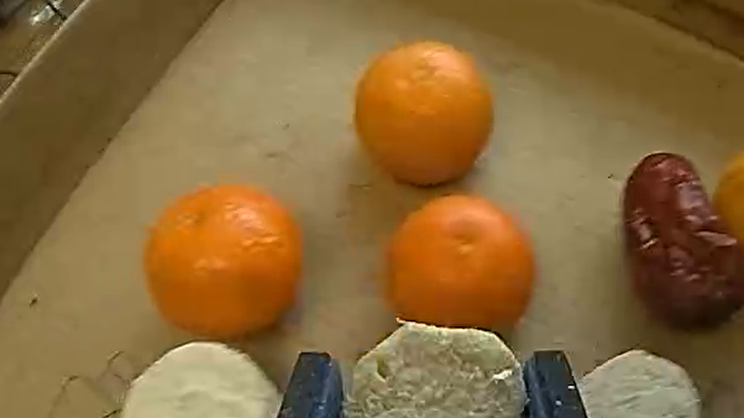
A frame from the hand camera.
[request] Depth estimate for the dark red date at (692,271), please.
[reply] 16.7 cm
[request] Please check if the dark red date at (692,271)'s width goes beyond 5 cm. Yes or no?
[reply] No
